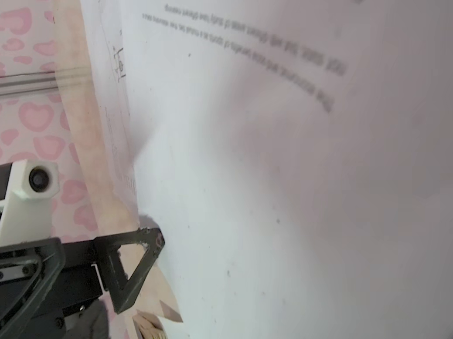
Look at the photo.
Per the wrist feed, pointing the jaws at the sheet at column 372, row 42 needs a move up.
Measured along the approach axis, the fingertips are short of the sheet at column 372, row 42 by 0.006 m.
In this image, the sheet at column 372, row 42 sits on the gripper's right.
